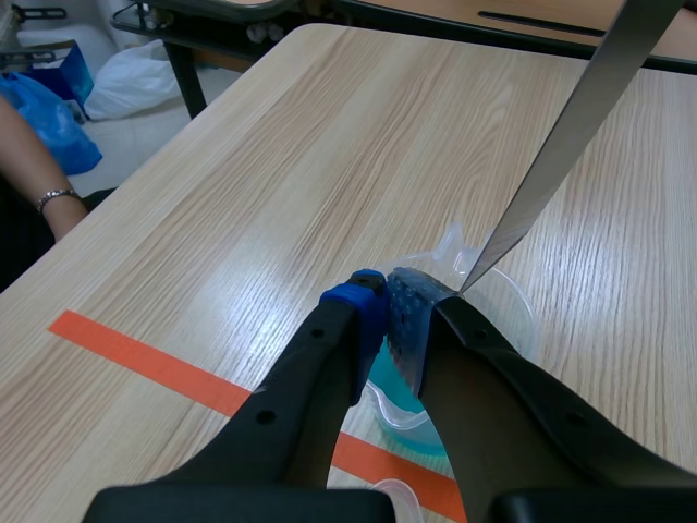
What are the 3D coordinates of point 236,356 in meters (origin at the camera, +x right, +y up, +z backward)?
(-0.082, -0.061, -0.302)

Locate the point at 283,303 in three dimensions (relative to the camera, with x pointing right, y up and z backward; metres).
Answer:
(-0.052, -0.025, -0.328)

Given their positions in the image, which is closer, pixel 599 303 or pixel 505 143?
pixel 599 303

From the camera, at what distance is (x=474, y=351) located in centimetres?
7.1

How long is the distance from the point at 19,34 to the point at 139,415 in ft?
8.609

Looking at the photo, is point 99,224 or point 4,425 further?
point 99,224

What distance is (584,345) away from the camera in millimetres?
293

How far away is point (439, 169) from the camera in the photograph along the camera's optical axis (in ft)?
1.361

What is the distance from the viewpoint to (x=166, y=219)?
391 mm

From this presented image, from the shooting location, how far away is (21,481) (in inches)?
10.15

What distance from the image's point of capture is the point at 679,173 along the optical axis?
0.396 meters

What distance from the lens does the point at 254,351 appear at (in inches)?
11.96

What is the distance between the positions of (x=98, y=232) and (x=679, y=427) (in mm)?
466

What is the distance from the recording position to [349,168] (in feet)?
1.387

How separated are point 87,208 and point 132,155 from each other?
1382mm

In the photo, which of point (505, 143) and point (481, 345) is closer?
point (481, 345)

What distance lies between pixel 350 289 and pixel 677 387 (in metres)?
0.284
